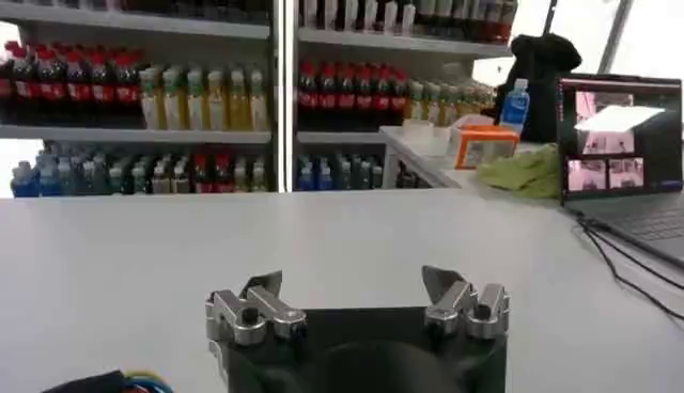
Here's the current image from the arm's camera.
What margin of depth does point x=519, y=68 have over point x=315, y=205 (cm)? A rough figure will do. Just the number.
60
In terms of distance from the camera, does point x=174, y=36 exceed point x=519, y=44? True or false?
true
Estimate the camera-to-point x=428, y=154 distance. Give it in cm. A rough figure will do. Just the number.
95
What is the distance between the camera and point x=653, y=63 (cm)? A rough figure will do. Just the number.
216
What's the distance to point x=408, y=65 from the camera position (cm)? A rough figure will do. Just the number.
166
